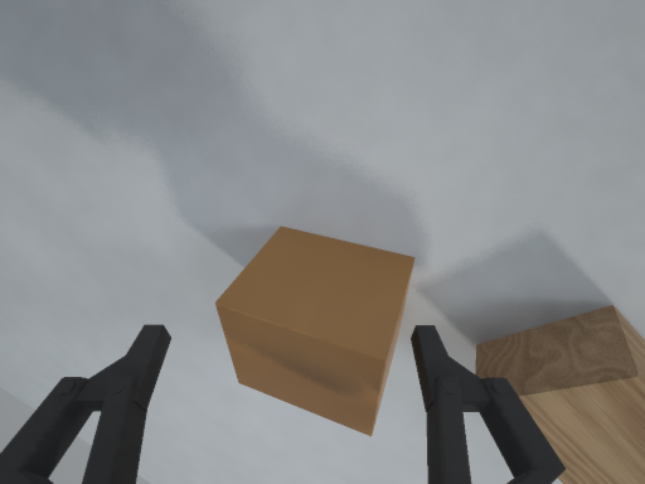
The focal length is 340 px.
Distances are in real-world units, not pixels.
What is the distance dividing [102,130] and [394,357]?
0.169 m

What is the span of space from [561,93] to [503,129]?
1.4cm

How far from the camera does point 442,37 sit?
83mm

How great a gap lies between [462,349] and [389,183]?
0.081m

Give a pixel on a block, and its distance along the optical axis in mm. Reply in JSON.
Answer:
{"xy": [318, 324], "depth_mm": 100}

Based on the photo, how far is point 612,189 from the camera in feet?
0.290

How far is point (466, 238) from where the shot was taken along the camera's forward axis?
11.2cm

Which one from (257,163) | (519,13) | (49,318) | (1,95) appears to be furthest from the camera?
(49,318)

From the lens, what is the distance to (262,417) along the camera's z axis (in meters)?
0.272

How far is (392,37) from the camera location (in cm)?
8.7

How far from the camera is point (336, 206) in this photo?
0.125 metres

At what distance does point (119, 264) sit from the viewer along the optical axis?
0.214m

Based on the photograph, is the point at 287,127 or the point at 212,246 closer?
the point at 287,127

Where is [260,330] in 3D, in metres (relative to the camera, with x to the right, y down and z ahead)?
(-0.020, 0.028, 0.106)

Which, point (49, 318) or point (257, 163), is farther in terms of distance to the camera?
point (49, 318)

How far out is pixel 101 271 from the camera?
22.9 cm

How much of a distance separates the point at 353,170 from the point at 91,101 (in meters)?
0.116

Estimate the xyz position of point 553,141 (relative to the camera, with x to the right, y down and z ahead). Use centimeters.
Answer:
(6.0, -2.6, 8.7)
